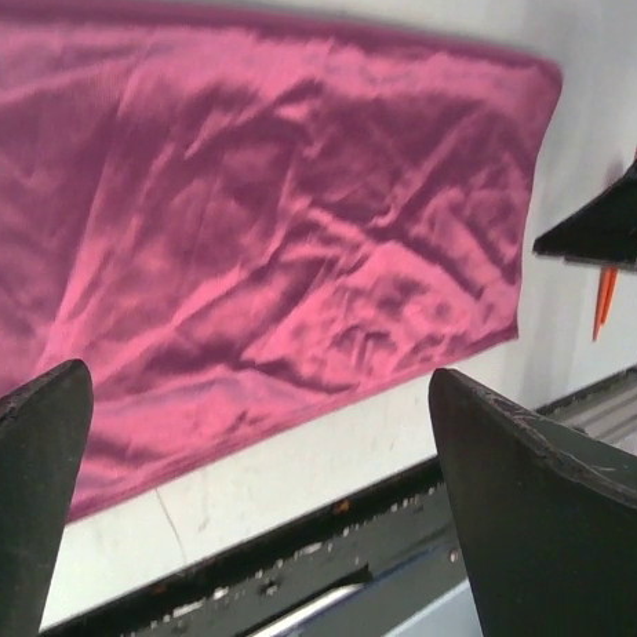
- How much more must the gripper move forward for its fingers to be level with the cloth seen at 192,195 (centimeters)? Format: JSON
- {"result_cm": 15.6}
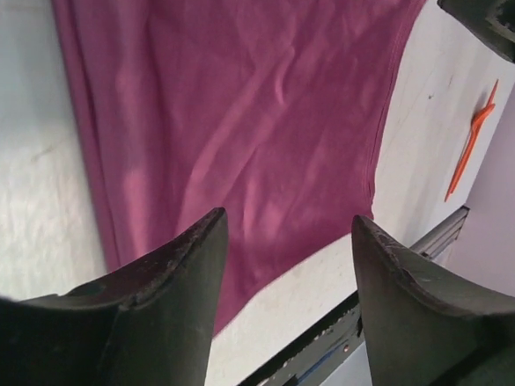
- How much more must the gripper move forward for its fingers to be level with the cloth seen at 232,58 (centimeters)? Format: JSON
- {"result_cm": 8.3}
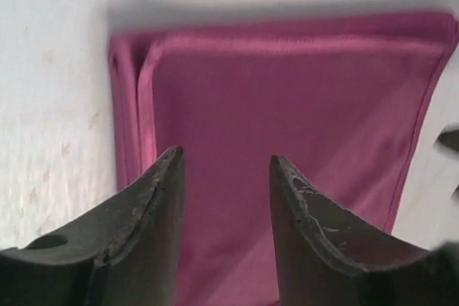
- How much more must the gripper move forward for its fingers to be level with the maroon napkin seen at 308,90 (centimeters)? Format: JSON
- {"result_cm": 9.7}
